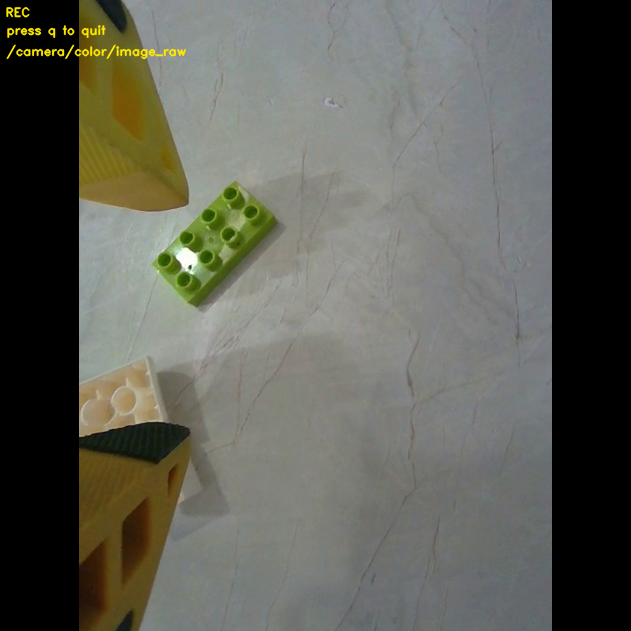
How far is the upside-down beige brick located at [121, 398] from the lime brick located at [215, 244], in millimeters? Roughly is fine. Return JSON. {"estimate_mm": 87}
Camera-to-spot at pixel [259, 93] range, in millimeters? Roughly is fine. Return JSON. {"estimate_mm": 227}
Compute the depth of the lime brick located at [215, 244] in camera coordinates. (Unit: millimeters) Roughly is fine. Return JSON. {"estimate_mm": 200}
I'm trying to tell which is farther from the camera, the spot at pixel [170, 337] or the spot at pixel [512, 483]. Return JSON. {"estimate": "spot at pixel [170, 337]"}
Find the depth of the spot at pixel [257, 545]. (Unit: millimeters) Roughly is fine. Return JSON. {"estimate_mm": 175}
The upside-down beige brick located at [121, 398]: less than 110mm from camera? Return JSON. {"estimate": false}
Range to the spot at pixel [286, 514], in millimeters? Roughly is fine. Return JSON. {"estimate_mm": 176}
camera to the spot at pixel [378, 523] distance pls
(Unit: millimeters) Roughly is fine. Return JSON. {"estimate_mm": 170}
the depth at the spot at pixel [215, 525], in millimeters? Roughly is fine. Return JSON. {"estimate_mm": 180}
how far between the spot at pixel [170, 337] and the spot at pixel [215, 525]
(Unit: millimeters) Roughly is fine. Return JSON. {"estimate_mm": 94}
